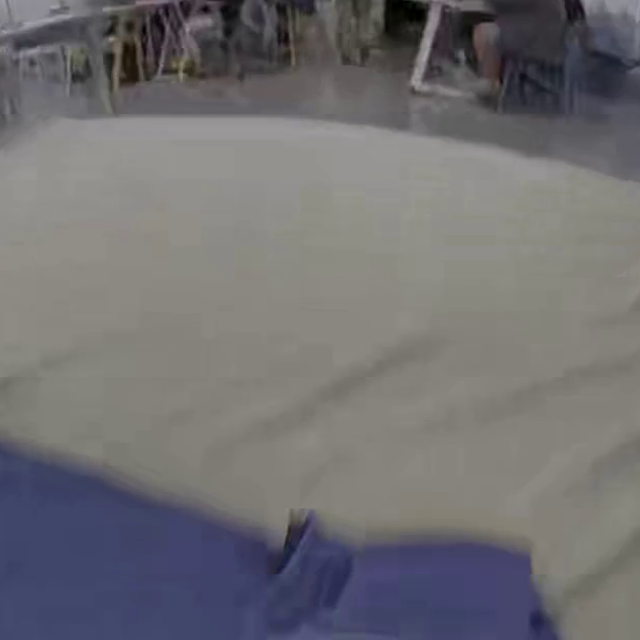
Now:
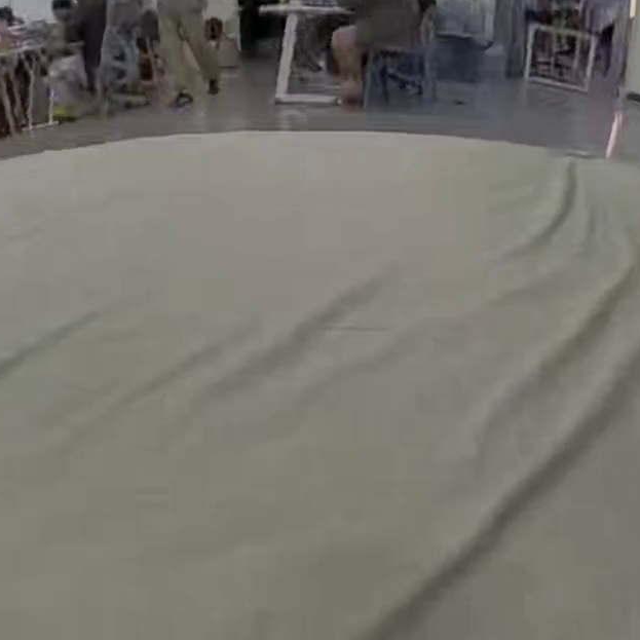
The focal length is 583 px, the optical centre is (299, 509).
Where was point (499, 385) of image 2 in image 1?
[562, 467]
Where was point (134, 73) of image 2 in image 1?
[270, 38]
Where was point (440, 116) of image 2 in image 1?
[573, 132]
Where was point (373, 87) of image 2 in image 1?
[509, 90]
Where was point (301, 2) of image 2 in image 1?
out of view
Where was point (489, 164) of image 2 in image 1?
[609, 204]
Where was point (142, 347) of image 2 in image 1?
[212, 358]
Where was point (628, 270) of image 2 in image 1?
out of view
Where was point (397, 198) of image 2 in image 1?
[505, 229]
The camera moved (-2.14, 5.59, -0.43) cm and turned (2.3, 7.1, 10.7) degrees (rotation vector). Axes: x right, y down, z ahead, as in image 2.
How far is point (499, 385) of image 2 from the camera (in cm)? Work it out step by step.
Match in image 1: (562, 467)
Lens distortion: too large to triangulate
Depth by eye ≈ 47.1 cm
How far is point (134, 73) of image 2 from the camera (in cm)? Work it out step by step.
Match in image 1: (270, 38)
Lens distortion: too large to triangulate
Depth by eye ≈ 367.2 cm
